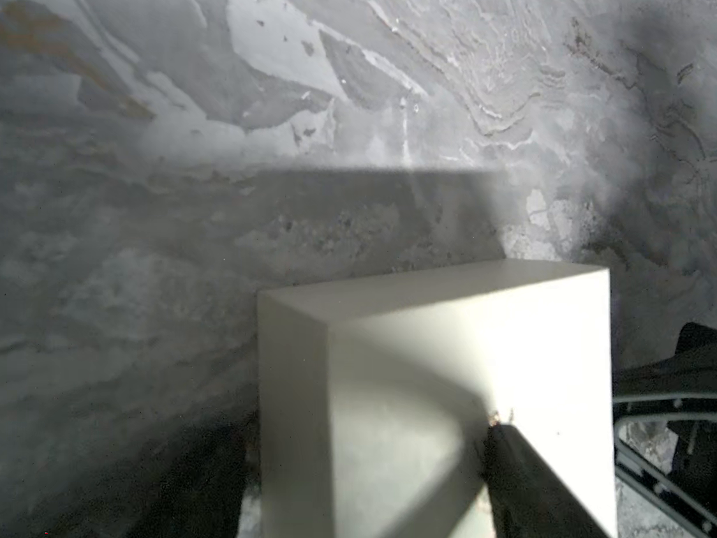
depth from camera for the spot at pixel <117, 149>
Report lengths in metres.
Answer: 0.082 metres
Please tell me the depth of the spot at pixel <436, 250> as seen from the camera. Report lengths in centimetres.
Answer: 12.8 centimetres
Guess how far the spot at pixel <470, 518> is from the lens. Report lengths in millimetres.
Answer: 94 millimetres
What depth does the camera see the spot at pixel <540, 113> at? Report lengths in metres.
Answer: 0.148 metres
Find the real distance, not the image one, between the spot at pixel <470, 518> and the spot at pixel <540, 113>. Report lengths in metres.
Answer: 0.122 metres
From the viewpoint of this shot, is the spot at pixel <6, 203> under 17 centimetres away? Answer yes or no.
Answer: yes
